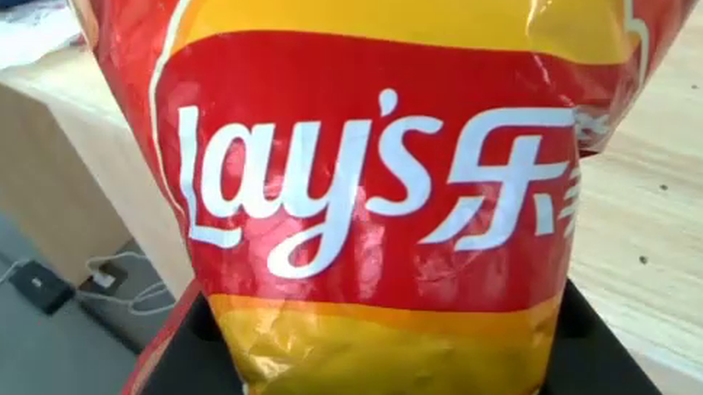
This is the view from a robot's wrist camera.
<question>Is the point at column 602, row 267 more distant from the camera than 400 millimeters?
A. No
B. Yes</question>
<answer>A. No</answer>
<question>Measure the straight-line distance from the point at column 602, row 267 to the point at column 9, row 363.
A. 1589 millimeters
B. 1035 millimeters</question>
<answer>A. 1589 millimeters</answer>
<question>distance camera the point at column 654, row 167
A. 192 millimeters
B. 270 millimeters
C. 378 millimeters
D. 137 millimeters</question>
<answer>B. 270 millimeters</answer>
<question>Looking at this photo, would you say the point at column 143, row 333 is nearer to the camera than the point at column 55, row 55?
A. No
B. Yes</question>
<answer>A. No</answer>
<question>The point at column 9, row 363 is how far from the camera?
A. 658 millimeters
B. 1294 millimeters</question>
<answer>B. 1294 millimeters</answer>
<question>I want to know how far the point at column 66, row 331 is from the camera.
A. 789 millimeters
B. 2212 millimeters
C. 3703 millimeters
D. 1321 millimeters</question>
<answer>D. 1321 millimeters</answer>
